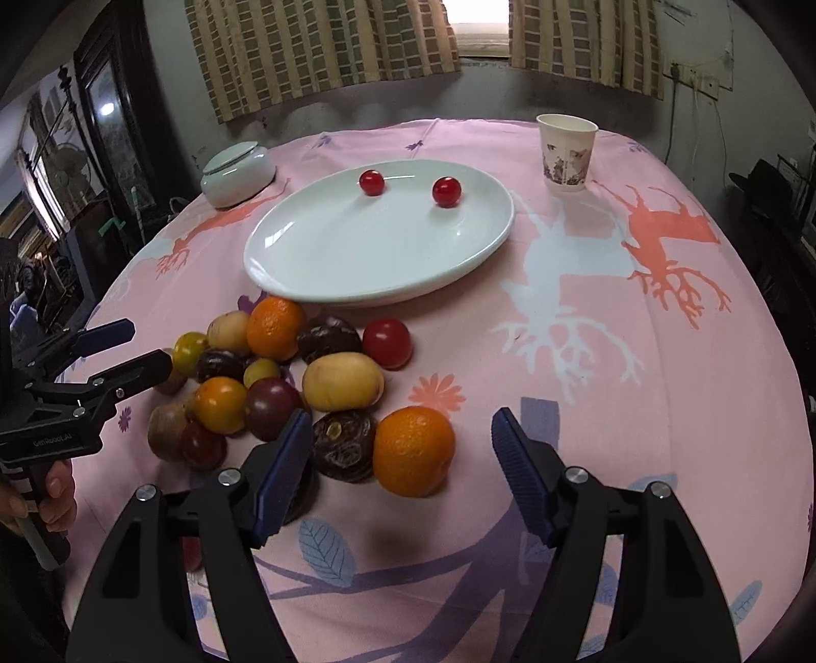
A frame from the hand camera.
### need width of the orange located at (x=414, y=442)
Roughly 3.7 cm.

### From the camera, how far is the orange located at (x=414, y=442)?
Roughly 13.1 cm.

### the depth at the white oval plate?
The depth is 29.7 cm.

